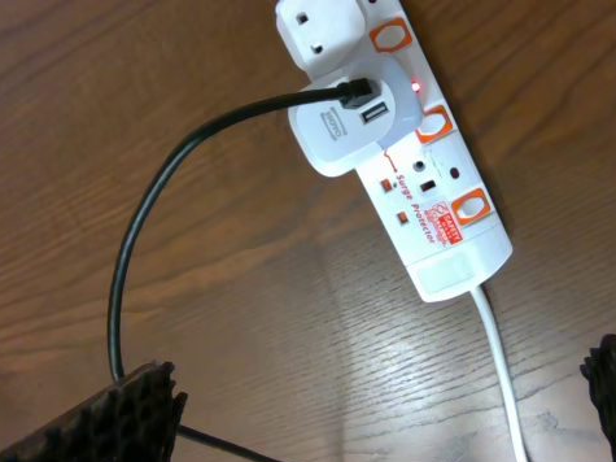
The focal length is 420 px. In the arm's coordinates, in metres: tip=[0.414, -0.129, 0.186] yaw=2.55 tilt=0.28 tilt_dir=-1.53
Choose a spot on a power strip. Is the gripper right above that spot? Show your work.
Power strip: at (341, 34)
Spot straight below the gripper: (413, 234)
Gap right in the picture ≈ -0.042 m
Gap up in the picture ≈ 0.114 m
Picture right, in the arm's axes = (cos(yaw), sin(yaw)) = (cos(2.55), sin(2.55)) = (-0.830, 0.558)
Picture up, in the arm's axes = (-sin(yaw), cos(yaw)) = (-0.558, -0.830)
Move = gap right · picture right + gap up · picture up = -0.042 · (-0.830, 0.558) + 0.114 · (-0.558, -0.830) = (-0.029, -0.118) m
Goal = tip + move = (0.414, -0.129) + (-0.029, -0.118) = (0.385, -0.247) m
Length of the move = √((-0.029)² + (-0.118)²) = 0.122 m
Lined up (within 0.02 m)? 0.122 ≥ 0.02, so no
